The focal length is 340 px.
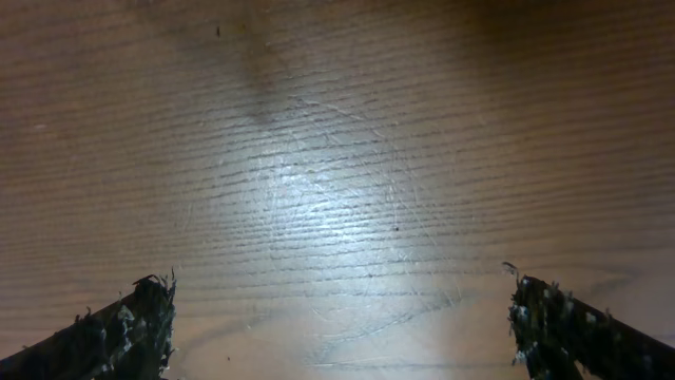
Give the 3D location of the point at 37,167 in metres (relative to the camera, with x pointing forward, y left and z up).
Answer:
(0.159, 0.140, 0.010)

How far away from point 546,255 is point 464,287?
0.045m

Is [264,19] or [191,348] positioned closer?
[264,19]

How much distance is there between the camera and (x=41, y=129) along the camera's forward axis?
0.150 meters

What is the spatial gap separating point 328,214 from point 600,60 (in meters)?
0.130

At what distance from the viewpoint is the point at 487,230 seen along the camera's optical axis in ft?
0.561

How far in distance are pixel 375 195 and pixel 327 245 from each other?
0.038 metres

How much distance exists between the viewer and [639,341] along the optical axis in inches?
2.56

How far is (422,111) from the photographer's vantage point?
0.144 metres

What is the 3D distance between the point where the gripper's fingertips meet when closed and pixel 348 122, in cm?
8.2

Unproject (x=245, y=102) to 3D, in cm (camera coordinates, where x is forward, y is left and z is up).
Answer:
(14.3, 3.7, 3.6)

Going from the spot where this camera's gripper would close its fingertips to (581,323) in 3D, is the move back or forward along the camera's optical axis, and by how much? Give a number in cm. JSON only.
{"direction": "back", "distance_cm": 2.3}

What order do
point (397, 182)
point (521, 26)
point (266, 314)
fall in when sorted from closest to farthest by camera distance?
point (521, 26)
point (397, 182)
point (266, 314)

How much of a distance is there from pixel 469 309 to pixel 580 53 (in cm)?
14.0

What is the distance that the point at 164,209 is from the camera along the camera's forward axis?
0.169 m

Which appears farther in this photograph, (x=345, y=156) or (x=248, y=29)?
(x=345, y=156)

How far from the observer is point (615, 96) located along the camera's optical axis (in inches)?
5.49

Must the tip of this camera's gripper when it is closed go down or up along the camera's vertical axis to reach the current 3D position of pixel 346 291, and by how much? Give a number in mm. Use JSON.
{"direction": "down", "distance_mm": 23}

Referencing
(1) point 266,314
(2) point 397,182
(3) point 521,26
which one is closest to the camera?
(3) point 521,26

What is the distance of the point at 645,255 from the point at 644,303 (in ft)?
0.118

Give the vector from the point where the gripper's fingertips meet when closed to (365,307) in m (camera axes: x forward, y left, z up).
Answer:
(0.102, -0.018, -0.034)

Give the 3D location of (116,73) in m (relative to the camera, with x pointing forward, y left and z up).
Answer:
(0.139, 0.089, 0.047)

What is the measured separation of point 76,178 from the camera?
0.531ft

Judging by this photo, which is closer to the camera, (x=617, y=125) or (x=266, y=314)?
(x=617, y=125)

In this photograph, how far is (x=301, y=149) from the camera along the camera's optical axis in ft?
0.502

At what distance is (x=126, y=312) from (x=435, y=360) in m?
0.198

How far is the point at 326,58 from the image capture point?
135 mm
